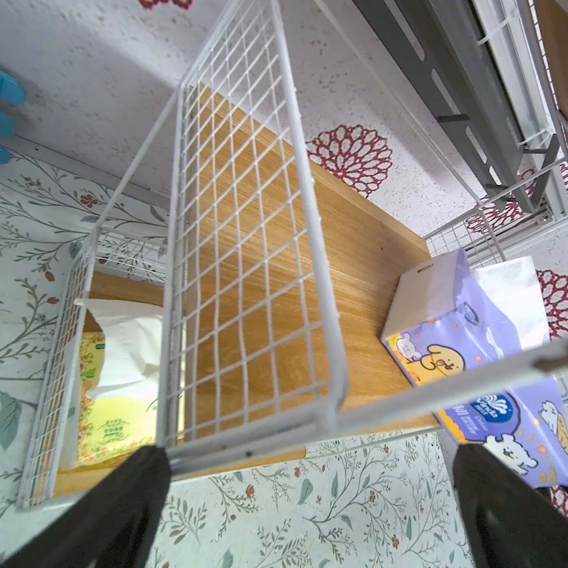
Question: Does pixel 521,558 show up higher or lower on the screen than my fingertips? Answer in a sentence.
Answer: Pixel 521,558 is lower in the picture.

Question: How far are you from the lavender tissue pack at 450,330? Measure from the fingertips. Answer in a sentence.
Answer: The straight-line distance between the gripper tips and the lavender tissue pack at 450,330 is 12.8 centimeters.

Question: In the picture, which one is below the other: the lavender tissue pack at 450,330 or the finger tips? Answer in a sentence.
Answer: In the picture, the finger tips are below the lavender tissue pack at 450,330.

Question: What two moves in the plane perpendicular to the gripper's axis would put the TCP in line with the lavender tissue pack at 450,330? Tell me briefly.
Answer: Move the gripper 8.0 centimeters right and 2.4 centimeters down.

